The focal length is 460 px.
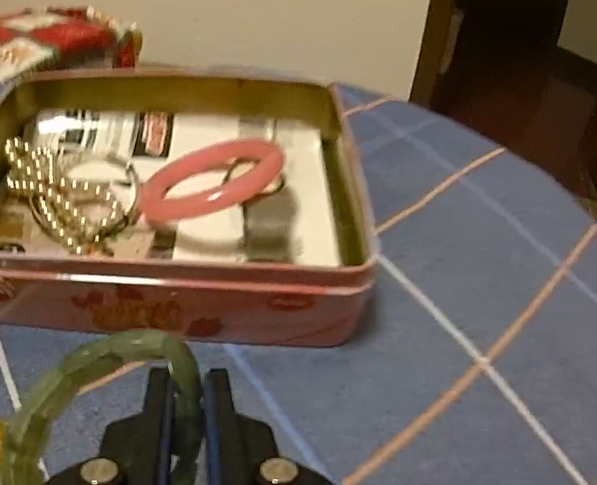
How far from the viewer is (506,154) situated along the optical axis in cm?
31.1

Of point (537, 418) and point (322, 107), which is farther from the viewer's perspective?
point (322, 107)

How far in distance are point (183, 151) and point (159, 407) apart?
0.669 ft

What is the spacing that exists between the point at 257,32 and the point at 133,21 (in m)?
0.423

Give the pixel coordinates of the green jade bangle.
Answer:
[68,389]

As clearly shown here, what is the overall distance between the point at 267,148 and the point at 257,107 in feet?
0.192

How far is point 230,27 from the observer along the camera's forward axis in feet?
4.296

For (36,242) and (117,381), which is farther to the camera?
(36,242)

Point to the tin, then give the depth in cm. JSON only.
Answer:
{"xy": [150, 296], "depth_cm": 16.4}

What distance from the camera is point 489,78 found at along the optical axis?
82.21 inches

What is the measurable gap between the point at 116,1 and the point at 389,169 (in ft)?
4.564

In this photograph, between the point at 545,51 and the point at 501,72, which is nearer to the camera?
the point at 501,72

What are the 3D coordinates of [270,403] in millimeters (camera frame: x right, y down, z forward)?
(-9, 63, 174)

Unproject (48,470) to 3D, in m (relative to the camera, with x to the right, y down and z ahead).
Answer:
(-0.089, 0.086, 0.136)

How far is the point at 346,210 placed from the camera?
22.1 centimetres

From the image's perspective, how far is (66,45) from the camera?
0.420 m

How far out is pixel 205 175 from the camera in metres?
0.257

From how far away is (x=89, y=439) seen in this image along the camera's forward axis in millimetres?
149

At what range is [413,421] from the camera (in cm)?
17.6
